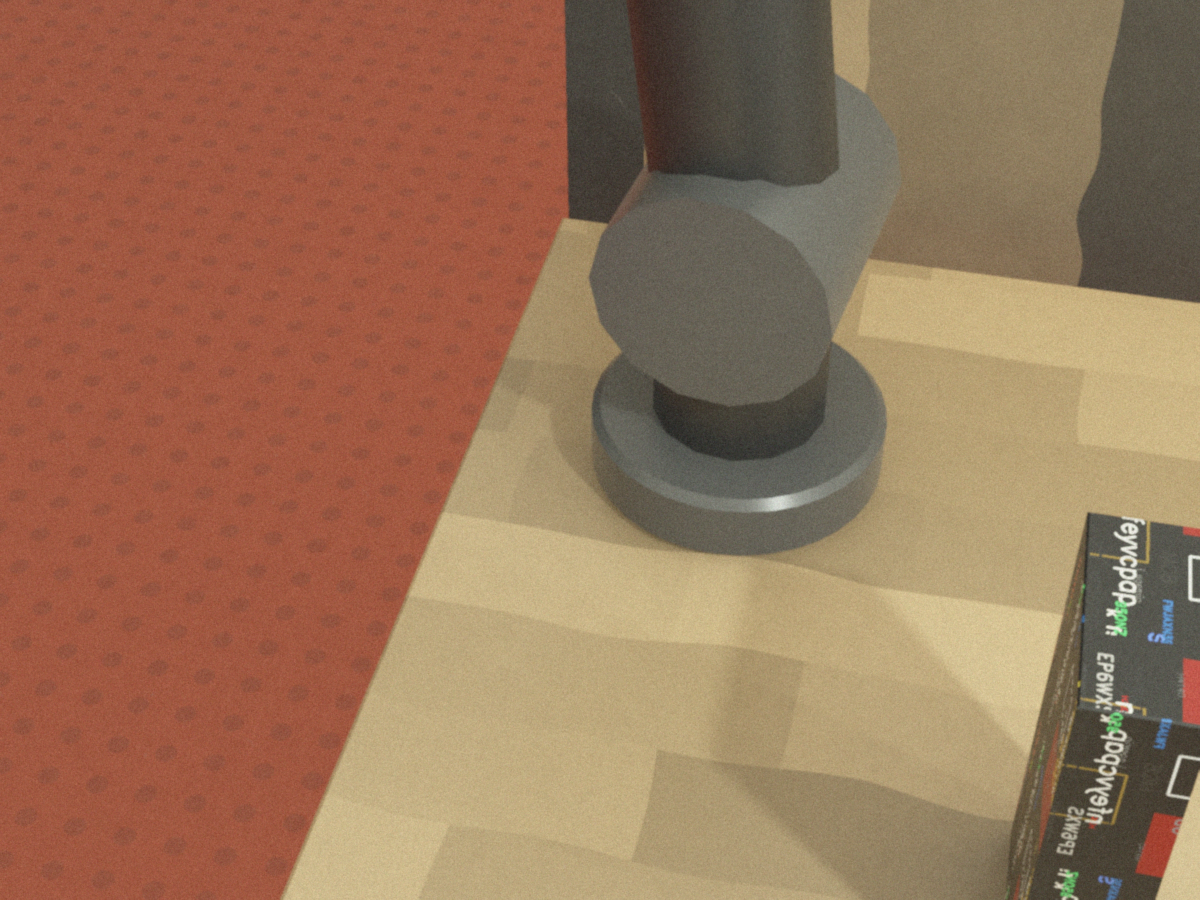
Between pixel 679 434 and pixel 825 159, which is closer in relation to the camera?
pixel 825 159

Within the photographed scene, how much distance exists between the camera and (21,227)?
249.4 centimetres

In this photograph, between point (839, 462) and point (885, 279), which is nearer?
point (839, 462)

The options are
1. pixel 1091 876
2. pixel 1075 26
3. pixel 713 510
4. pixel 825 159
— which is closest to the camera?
pixel 1091 876

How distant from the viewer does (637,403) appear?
878mm

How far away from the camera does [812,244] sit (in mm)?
748

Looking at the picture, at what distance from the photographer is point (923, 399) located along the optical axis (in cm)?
93.3

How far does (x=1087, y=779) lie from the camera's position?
586mm

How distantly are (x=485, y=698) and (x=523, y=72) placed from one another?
2075mm

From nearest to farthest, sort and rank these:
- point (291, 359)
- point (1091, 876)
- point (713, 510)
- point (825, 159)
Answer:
1. point (1091, 876)
2. point (825, 159)
3. point (713, 510)
4. point (291, 359)

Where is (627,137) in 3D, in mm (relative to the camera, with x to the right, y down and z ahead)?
(15, -174, 1065)

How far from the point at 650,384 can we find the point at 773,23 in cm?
22.4

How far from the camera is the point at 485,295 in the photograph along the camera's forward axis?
2386 mm

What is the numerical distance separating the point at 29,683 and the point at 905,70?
1263mm

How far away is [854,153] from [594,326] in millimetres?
220

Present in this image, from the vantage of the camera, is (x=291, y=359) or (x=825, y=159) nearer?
(x=825, y=159)

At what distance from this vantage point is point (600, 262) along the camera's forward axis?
0.779 meters

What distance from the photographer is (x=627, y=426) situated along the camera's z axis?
0.867 metres

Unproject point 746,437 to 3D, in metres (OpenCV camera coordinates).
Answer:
(0.064, -0.005, 0.841)

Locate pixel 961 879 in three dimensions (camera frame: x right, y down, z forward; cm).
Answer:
(13.8, 16.4, 73.0)

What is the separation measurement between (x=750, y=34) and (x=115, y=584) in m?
1.466

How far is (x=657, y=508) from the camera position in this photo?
0.847 metres

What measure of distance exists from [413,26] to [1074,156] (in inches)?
78.17
